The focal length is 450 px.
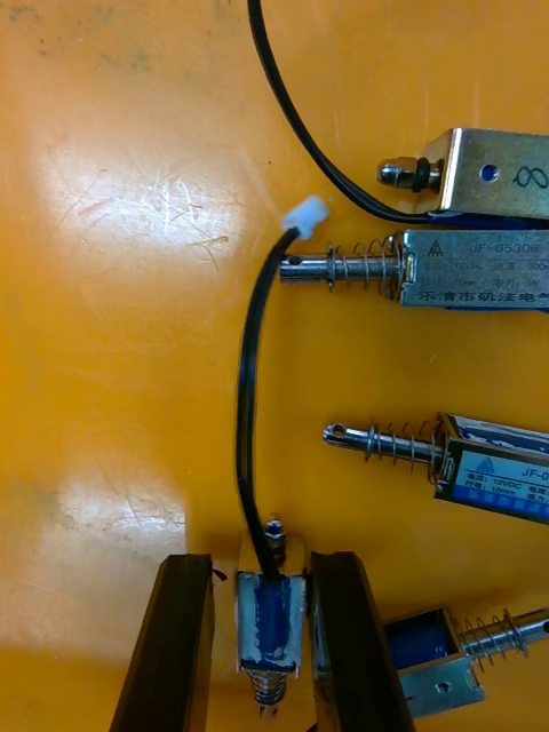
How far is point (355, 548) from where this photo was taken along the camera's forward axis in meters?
0.108

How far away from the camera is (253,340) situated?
97 mm

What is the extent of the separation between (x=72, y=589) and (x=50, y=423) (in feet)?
0.153

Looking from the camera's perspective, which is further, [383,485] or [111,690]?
[111,690]

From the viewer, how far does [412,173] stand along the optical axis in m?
0.080

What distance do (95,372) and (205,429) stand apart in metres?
0.028

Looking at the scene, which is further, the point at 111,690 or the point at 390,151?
the point at 111,690

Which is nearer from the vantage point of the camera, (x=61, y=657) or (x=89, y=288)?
(x=89, y=288)

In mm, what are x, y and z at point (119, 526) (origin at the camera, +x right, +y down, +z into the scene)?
(-36, 43, 111)

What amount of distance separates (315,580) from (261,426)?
3.4 cm

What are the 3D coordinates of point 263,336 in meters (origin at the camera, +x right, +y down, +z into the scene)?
(0.000, -0.004, 0.097)

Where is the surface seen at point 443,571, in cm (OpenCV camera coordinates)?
(4.3, 5.2, 10.8)

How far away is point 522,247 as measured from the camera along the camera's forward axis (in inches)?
3.01

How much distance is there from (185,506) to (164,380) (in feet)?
0.104

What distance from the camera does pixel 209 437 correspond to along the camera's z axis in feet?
0.340

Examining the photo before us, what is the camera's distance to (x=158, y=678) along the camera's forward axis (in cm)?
7.1

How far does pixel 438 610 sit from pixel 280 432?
59 millimetres

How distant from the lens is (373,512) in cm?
10.5

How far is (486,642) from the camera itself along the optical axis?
3.93 inches

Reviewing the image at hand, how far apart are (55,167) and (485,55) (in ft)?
0.284

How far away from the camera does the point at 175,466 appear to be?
0.347 feet
